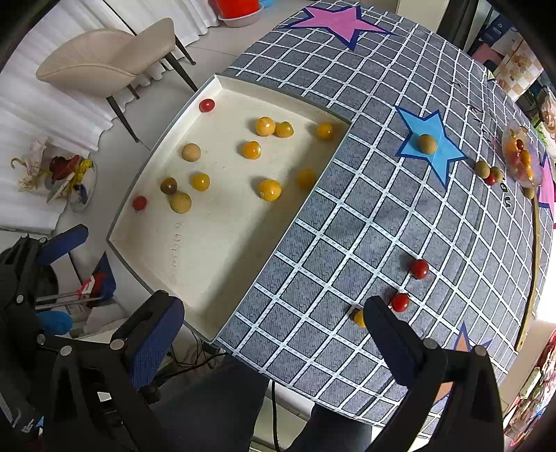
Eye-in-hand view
The blue star @ 441,156 is how far from the camera? Report lengths in m.
0.208 m, roughly.
Give an estimate of the distance between the table @ 348,226 and the blue star @ 441,156. Report lengths in m.
That's roughly 0.178 m.
What's the camera depth reading for the brown fruit @ 426,143? Report lengths in m.
Estimated at 0.194 m.
Find the distance between the table @ 348,226 and the camera. Report lengths in m.
About 0.224 m from the camera.
Check whether the distance from the camera to pixel 134,132 exceeds 2.3 m.
Nope
hey which is further back, pixel 379,258 or pixel 215,147
Pixel 215,147, by depth.
Estimate the camera's range to pixel 142,219. Report lengths in m.
Roughly 0.260 m.
